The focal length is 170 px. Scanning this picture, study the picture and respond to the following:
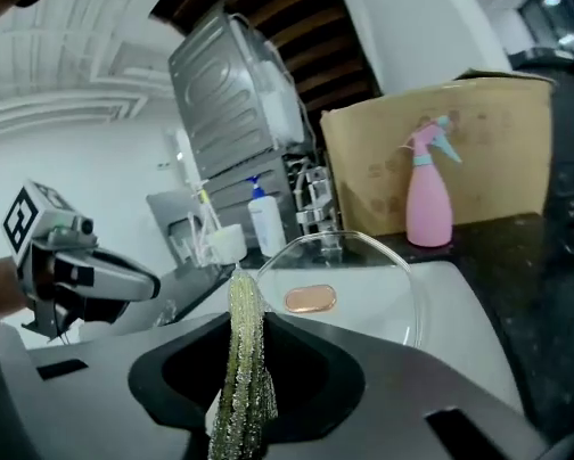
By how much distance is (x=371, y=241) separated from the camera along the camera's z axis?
29.9 cm

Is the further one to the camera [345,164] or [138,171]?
[138,171]

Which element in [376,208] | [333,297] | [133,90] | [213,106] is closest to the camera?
[333,297]

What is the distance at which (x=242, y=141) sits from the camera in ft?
2.247

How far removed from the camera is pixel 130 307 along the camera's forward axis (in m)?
0.294

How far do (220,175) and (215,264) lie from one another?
20.28 inches

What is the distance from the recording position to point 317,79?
1.501 metres

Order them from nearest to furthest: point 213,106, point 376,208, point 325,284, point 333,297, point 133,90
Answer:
point 333,297
point 325,284
point 376,208
point 213,106
point 133,90

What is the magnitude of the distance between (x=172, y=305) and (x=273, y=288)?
21.3 centimetres

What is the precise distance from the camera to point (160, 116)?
178.4 centimetres

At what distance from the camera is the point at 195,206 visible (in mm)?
2065

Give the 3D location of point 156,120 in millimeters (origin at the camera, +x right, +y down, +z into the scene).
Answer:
(-1789, -1593, 1741)

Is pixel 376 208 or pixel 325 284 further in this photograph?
pixel 376 208

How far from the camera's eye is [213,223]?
51.8 centimetres

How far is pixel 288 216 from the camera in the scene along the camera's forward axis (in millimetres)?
735

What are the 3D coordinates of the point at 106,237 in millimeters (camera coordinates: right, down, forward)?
(-1838, 90, 1186)

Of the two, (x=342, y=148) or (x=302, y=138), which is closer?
(x=342, y=148)

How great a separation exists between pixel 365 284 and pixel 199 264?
44.0cm

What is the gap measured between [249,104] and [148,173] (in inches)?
75.54

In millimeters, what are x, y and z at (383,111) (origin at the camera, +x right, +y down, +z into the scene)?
(184, -213, 266)

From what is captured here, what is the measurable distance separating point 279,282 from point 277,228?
0.125m

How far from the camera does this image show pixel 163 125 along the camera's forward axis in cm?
184.2

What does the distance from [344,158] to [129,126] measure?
8.590 ft
